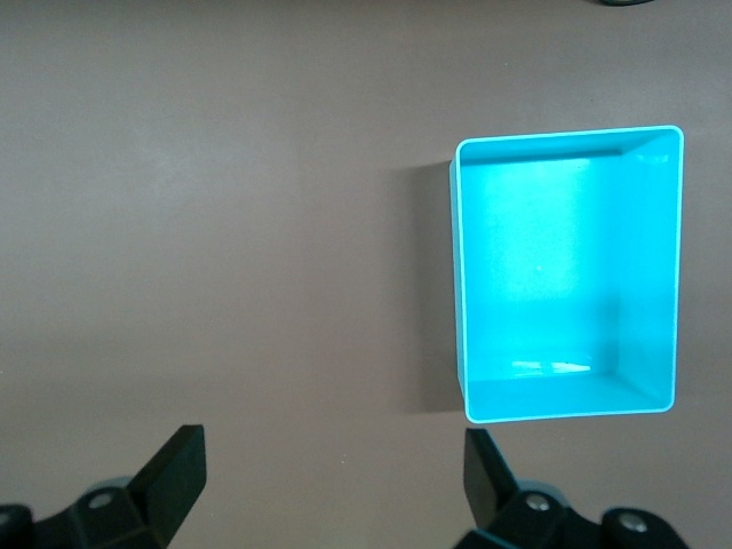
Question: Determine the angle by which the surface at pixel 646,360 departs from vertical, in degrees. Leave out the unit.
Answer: 4

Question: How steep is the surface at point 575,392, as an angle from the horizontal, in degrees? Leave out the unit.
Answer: 88

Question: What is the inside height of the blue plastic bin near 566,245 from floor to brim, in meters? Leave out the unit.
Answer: 0.095

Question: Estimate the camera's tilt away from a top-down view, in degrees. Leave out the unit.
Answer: 8

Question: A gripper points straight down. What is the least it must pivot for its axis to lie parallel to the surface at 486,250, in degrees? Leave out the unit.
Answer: 90

